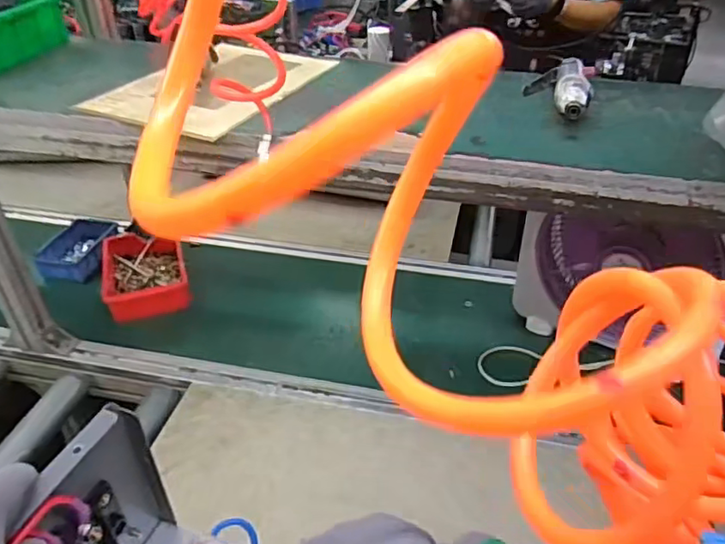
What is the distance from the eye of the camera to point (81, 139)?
0.73 meters

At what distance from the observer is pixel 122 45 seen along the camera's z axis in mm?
992

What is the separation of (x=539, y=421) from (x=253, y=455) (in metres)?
0.75

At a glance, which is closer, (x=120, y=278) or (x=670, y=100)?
(x=670, y=100)

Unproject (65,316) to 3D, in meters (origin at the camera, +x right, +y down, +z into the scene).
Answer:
(-0.540, 0.079, 1.112)

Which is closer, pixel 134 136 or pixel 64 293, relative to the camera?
pixel 134 136

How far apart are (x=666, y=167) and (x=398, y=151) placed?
0.29 meters

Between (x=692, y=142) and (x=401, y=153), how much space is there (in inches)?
13.42

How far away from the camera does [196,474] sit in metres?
0.79

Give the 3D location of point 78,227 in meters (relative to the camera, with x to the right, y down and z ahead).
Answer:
(-0.541, -0.087, 1.156)

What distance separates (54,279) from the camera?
1109mm

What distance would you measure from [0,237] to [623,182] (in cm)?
82.4

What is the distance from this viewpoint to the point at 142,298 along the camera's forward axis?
3.267 feet

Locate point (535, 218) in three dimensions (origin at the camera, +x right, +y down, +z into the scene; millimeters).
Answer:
(272, -84, 889)

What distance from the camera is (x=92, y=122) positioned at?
71.0 centimetres

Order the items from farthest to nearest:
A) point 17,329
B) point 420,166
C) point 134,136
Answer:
point 17,329
point 134,136
point 420,166

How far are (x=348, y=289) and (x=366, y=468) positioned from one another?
488 millimetres

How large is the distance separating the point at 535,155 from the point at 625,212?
0.12m

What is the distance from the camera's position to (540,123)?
67.4 centimetres

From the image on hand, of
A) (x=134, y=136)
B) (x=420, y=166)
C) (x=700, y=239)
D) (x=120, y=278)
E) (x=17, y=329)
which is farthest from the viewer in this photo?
(x=120, y=278)

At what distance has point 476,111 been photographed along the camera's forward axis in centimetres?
70.7

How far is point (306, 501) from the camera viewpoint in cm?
79.4

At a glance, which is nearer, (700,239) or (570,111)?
(570,111)
